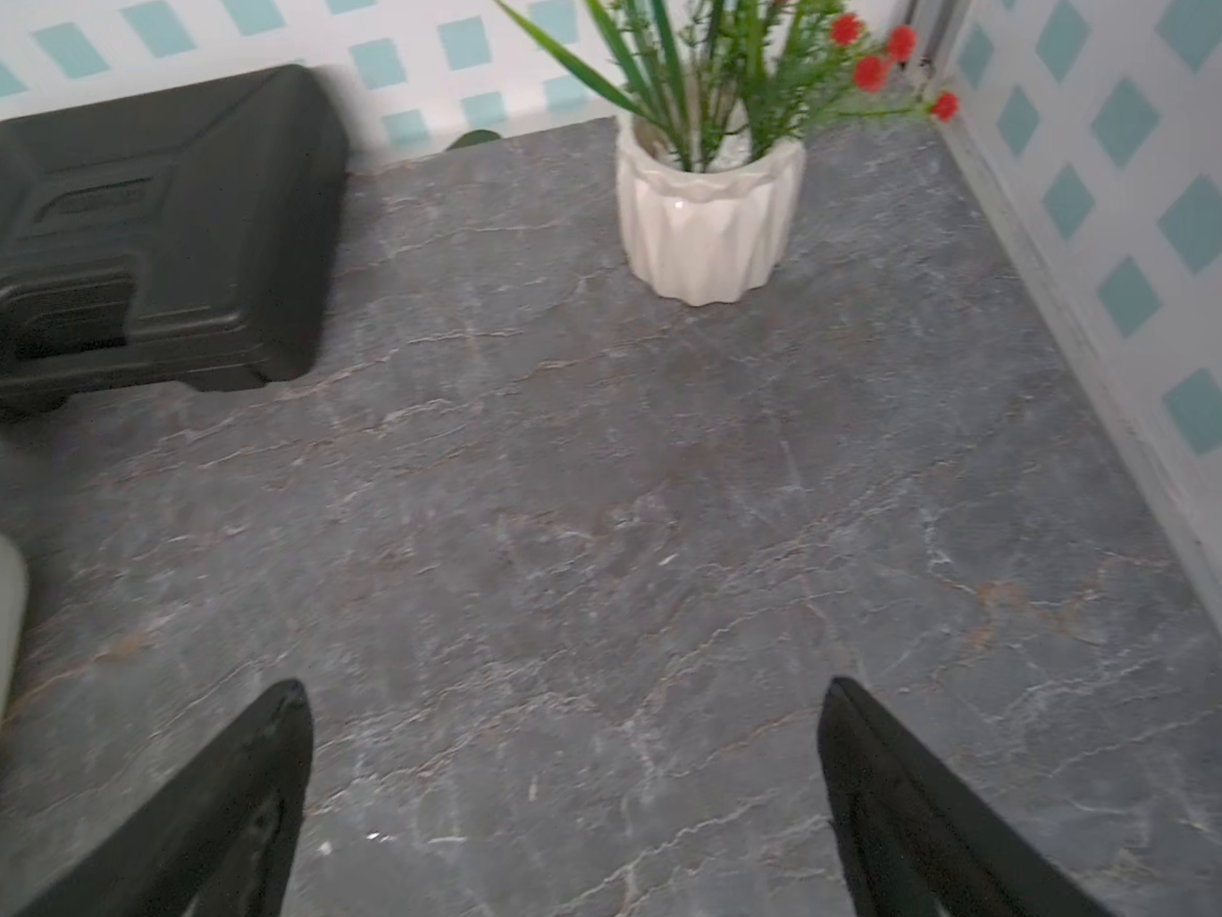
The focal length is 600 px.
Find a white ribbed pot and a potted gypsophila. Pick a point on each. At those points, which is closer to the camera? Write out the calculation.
White ribbed pot: at (702, 222), depth: about 27.1 cm
Potted gypsophila: at (768, 65), depth: about 23.7 cm
Comparison: 23.7 < 27.1
Closer: potted gypsophila
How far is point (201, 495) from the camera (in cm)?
32.2
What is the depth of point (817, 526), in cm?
26.4
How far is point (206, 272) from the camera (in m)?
0.30
